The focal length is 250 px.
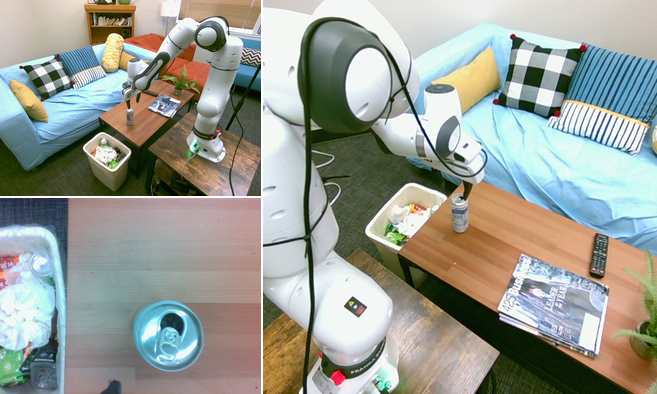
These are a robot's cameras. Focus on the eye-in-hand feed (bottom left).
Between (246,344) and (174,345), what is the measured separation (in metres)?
0.195

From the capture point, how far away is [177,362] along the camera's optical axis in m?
0.196

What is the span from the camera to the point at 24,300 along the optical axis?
1.689 feet

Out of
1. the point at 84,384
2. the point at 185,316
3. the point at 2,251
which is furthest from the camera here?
the point at 2,251

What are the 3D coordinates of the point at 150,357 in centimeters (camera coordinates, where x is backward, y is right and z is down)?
(-19.4, 1.5, 5.0)

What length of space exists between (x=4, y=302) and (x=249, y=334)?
1.495ft

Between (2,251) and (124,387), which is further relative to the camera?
(2,251)

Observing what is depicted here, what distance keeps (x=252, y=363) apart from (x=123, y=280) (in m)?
0.209

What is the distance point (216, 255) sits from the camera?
34.7cm

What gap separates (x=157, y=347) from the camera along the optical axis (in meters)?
0.194

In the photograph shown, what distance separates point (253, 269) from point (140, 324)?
8.97 inches

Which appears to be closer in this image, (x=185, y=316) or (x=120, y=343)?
(x=185, y=316)

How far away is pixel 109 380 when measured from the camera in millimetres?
331

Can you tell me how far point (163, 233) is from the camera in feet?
1.140

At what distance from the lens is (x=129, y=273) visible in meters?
0.342

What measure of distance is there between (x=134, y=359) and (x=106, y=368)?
0.126ft

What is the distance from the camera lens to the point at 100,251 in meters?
0.343

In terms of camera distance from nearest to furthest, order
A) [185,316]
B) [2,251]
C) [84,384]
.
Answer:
1. [185,316]
2. [84,384]
3. [2,251]

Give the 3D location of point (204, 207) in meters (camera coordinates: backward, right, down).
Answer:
(-0.352, 0.103, -0.121)

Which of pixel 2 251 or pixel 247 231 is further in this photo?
pixel 2 251

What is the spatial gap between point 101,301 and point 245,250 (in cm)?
21.2

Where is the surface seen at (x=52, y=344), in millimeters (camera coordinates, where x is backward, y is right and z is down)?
(-502, -158, 103)

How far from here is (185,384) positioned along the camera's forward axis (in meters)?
0.334
